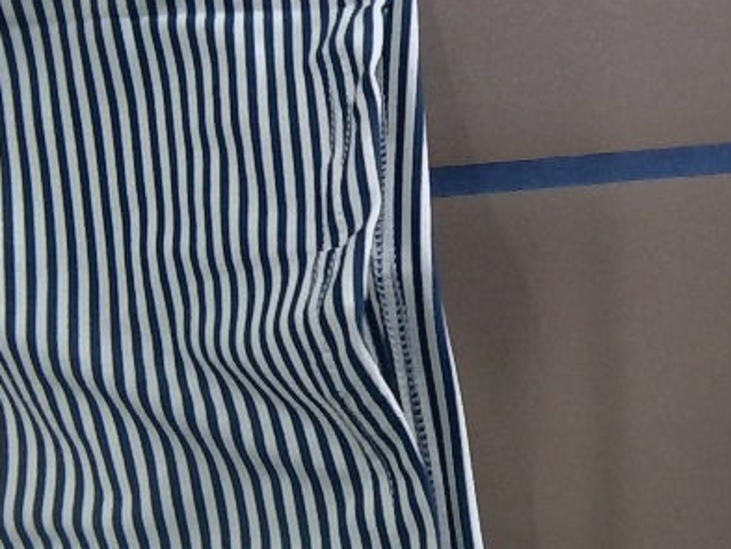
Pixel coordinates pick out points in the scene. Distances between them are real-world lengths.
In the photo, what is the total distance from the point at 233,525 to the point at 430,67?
0.515ft

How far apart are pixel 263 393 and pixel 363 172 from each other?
0.07 meters

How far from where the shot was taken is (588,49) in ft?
0.89

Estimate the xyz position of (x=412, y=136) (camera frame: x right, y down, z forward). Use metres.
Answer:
(0.014, -0.042, 0.263)

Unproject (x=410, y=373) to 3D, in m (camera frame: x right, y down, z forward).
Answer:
(0.013, 0.029, 0.256)

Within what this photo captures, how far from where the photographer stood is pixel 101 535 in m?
0.27

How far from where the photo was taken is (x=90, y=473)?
0.28 metres

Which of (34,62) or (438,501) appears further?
(34,62)

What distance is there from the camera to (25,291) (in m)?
0.28

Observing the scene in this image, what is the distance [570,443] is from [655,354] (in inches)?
1.55

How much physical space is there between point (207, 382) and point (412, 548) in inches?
3.16

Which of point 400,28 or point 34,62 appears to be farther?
point 34,62

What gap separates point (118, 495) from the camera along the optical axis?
27.3cm

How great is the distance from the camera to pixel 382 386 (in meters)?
0.25

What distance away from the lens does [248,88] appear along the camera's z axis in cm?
27.8

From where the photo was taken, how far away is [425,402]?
10.09 inches

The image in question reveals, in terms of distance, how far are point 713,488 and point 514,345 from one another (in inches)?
3.03

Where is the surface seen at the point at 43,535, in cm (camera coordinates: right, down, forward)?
(-10.0, 8.1, 27.7)

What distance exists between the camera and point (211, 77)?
0.28 m

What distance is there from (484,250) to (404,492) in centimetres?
8.0

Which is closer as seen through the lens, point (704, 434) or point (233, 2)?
point (704, 434)
